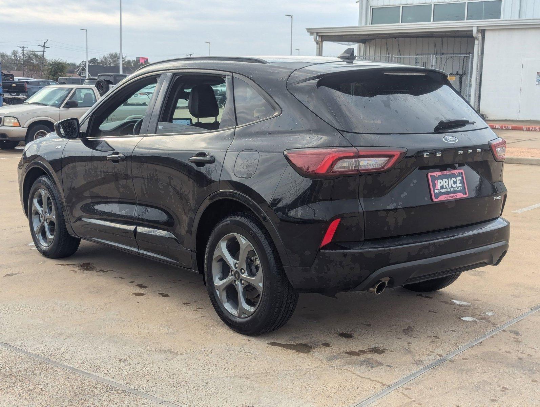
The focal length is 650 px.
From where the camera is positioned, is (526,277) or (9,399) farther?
(526,277)

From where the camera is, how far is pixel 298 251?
362 centimetres

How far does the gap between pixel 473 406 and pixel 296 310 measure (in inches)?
66.4

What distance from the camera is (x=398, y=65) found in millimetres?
4098

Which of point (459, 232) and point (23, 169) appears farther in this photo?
point (23, 169)

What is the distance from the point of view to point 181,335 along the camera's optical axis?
4086 millimetres

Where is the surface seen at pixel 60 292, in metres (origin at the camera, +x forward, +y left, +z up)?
(4.96, 1.61, -0.68)

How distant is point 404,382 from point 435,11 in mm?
30975

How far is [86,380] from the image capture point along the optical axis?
3.41m

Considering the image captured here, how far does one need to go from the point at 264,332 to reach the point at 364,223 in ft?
3.29

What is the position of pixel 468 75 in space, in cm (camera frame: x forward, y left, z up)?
(2908, -893, 575)

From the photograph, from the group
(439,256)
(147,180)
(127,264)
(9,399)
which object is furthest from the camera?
(127,264)

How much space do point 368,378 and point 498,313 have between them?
1.55m

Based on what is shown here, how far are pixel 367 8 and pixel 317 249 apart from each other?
3184 cm

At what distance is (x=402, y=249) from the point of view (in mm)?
3615

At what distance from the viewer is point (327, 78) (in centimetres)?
379

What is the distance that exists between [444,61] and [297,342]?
28.9m

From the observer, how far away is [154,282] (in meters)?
5.27

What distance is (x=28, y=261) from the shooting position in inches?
231

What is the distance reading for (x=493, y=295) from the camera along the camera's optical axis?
16.2 feet

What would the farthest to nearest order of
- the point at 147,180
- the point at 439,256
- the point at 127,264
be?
the point at 127,264 > the point at 147,180 > the point at 439,256

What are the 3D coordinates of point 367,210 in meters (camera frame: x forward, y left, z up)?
(3.54, -0.54, -0.04)
